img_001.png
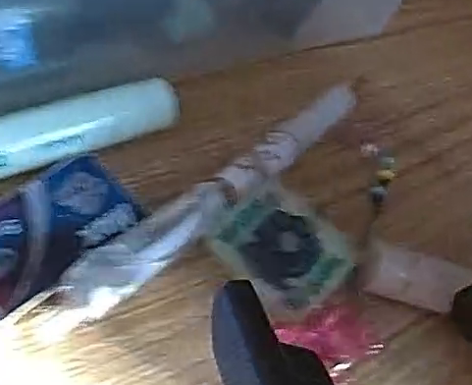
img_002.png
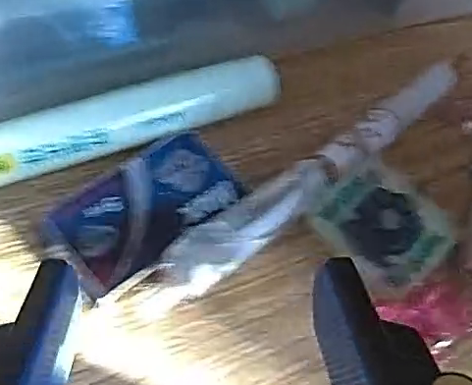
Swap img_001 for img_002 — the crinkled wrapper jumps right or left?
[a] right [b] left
[a] right
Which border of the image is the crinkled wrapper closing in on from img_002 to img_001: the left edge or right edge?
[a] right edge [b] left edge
[b] left edge
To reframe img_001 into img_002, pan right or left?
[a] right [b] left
[b] left
